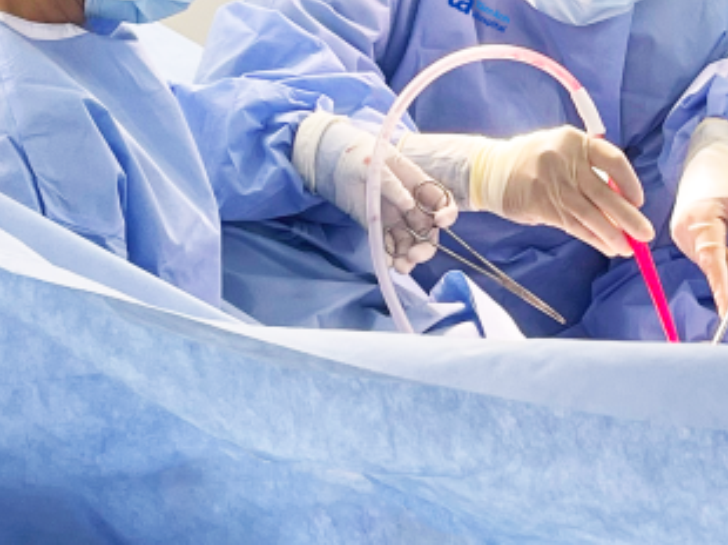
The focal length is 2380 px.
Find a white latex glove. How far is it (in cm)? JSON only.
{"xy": [722, 210], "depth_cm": 203.3}
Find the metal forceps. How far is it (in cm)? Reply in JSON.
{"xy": [477, 257], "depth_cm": 215.1}
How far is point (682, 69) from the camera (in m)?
2.254
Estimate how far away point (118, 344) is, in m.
1.505
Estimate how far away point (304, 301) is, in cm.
196.6
